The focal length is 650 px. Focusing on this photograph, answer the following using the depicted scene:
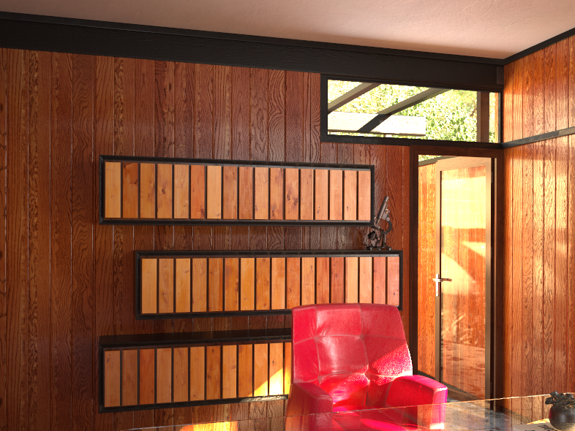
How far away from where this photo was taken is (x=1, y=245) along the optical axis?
3.81 meters

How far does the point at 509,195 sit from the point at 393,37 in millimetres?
1409

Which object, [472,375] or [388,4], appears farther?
[472,375]

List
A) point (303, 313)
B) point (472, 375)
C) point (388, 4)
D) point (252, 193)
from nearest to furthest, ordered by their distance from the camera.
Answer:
1. point (303, 313)
2. point (388, 4)
3. point (252, 193)
4. point (472, 375)

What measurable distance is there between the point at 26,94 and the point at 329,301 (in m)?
2.17

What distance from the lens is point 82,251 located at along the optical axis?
154 inches

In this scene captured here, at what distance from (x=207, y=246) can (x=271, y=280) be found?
1.61ft

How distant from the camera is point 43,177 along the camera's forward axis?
3.88 metres

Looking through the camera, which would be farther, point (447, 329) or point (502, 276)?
point (447, 329)

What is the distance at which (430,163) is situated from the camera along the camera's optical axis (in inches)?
226

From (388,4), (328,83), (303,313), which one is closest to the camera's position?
(303,313)

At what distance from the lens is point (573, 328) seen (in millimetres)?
3906

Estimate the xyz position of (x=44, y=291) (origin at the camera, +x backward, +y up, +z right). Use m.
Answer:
(-3.87, -0.45, -1.43)

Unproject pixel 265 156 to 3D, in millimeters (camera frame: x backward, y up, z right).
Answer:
(-4222, 380, -143)

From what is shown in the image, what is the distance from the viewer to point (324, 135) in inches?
171

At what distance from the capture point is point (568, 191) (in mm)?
3976

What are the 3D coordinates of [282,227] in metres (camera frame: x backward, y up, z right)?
(-4.24, -0.08, -0.03)

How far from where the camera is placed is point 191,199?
12.4 ft

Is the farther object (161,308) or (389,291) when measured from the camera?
(389,291)

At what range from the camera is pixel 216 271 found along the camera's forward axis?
3.81m

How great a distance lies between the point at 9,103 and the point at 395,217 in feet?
8.24

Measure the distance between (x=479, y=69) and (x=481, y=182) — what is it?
2.73 feet

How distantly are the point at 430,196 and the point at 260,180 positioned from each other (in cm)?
237
